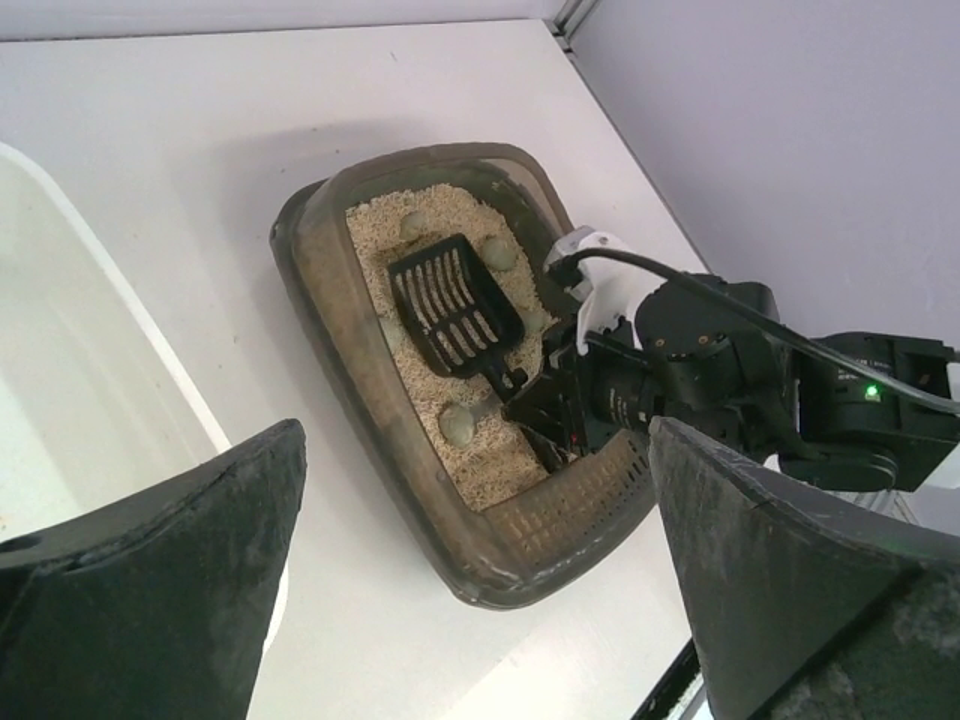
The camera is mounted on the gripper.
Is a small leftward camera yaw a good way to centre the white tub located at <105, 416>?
yes
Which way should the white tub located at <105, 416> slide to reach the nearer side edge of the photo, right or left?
left
